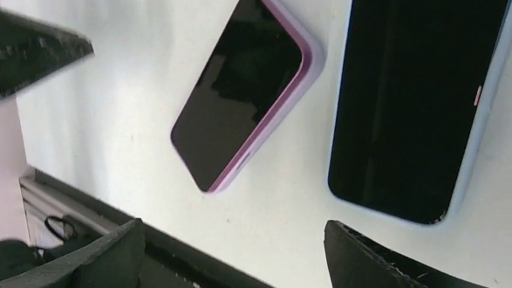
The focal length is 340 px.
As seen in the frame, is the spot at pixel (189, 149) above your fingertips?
yes
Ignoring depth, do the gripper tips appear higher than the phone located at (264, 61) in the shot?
no
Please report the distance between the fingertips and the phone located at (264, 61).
about 0.128m
